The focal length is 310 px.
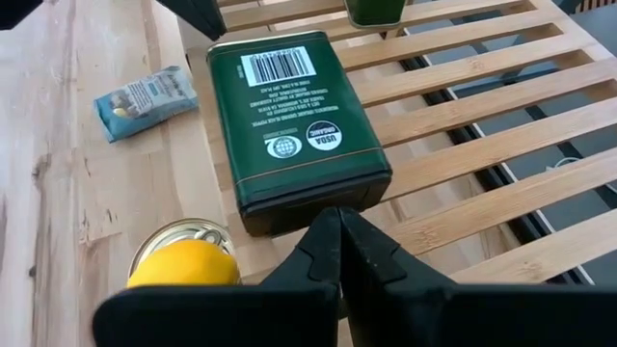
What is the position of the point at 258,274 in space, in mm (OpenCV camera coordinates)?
(-19, 39, 122)

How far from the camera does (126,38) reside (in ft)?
1.43

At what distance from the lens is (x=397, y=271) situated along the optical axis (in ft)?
0.21

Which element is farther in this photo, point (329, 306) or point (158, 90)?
point (158, 90)

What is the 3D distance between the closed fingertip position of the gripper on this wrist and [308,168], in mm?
24

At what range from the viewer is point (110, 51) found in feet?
1.38

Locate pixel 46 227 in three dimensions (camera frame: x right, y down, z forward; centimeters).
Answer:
(-25.1, 5.1, 30.0)

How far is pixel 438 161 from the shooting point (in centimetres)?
15.4

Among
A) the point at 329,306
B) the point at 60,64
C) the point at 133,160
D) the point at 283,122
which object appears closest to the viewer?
the point at 329,306

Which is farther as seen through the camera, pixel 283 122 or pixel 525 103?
pixel 525 103

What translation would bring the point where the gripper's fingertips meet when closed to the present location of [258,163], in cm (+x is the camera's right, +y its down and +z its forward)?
(-2.8, -2.3, 0.5)

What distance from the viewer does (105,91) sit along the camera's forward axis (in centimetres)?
38.6

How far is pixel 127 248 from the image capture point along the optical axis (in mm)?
294

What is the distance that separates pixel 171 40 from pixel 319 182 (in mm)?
421

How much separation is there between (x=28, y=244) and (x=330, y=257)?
350 millimetres

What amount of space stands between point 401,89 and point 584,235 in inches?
4.27

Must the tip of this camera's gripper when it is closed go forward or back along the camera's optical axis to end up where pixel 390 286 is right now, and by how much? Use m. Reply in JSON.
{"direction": "back", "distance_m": 0.050}

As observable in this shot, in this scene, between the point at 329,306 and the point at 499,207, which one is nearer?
the point at 329,306

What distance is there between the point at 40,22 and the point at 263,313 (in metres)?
0.60

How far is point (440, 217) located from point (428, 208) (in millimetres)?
170

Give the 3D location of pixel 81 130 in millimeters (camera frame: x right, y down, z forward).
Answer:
(-257, -50, 356)

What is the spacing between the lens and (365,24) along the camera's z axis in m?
0.20

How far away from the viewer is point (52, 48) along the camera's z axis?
1.373 feet

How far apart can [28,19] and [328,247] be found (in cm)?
59.5

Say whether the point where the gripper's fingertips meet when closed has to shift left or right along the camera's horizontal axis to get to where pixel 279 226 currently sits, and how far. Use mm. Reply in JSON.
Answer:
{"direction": "left", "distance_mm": 21}

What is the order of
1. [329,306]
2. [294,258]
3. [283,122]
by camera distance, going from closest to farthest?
[329,306]
[294,258]
[283,122]

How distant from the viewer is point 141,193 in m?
0.32
